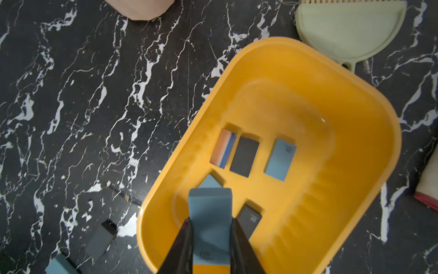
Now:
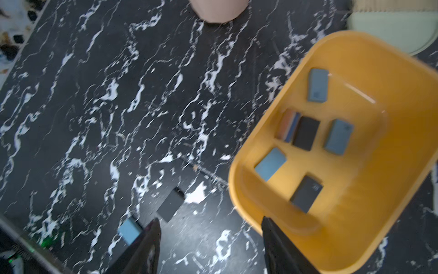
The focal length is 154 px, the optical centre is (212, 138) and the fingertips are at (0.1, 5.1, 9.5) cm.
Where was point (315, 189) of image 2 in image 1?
[253, 221]
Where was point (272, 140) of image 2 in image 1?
[209, 165]
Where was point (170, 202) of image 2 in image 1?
[99, 238]
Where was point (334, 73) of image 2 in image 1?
[275, 83]
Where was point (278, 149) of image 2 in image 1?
[212, 176]
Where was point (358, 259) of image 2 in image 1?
out of view
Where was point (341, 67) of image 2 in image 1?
[279, 78]
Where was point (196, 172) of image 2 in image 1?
[128, 203]
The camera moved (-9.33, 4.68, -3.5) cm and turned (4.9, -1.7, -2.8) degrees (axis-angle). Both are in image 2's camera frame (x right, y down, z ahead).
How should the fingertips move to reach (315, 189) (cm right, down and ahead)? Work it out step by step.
In image 1: (253, 221)
Lens distortion: small
With the camera's turn undone = (253, 221) rotated by (-4.9, 1.7, 2.8) degrees = (256, 242)
Parallax in x = 256 − 315 = -59 px
Pixels from centre = 256 − 212 = 44 px
Depth = (focal length × move right − pixels from centre × move ahead) / parallax = (154 × (-9.33) − 44 × (-3.5)) / (-59) = (-1436.82 − (-154)) / (-59) = -1282.82 / (-59) = 21.7 cm
Right of the camera ≈ 14.7 cm
Down from the camera ≈ 6.7 cm
From the fingertips = (right, down, depth) − fingertips = (14.7, 6.7, 21.7) − (0.1, 5.1, 9.5) = (14.6, 1.6, 12.2) cm
Is that point where the fingertips would close? no
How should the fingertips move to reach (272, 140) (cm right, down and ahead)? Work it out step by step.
In image 1: (209, 165)
Lens distortion: small
With the camera's turn undone = (209, 165) rotated by (-4.9, 1.7, 2.8) degrees = (212, 179)
Parallax in x = 212 − 272 = -60 px
Pixels from centre = 212 − 212 = 0 px
Depth = (focal length × move right − pixels from centre × move ahead) / parallax = (154 × (-9.33) − 0 × (-3.5)) / (-60) = (-1436.82 − 0) / (-60) = -1436.82 / (-60) = 23.9 cm
Right of the camera = (x − centre x) × depth / focal length = (272 − 212) × 23.9 / 154 = 9.3 cm
Down from the camera = (y − centre y) × depth / focal length = (140 − 138) × 23.9 / 154 = 0.3 cm
From the fingertips = (right, down, depth) − fingertips = (9.3, 0.3, 23.9) − (0.1, 5.1, 9.5) = (9.2, -4.8, 14.4) cm
Is that point where the fingertips would close? no
